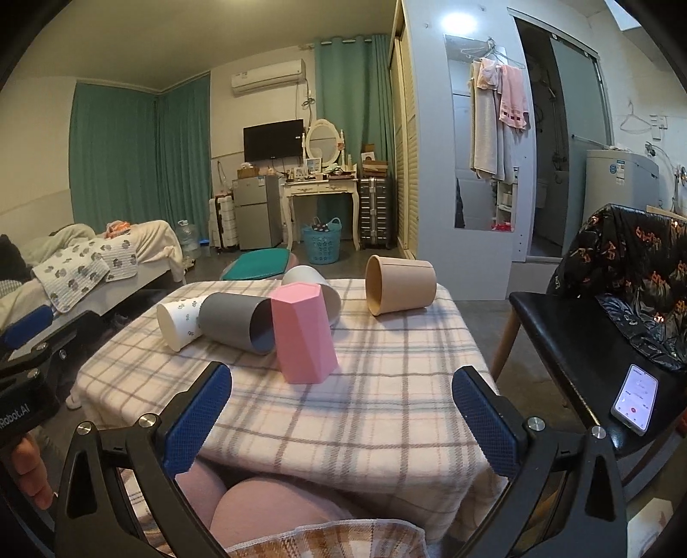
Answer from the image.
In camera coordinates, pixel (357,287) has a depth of 1.6 feet.
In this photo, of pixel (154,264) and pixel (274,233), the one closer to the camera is pixel (154,264).
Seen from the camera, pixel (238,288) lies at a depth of 1.7 feet.
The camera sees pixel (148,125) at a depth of 7.8 feet.
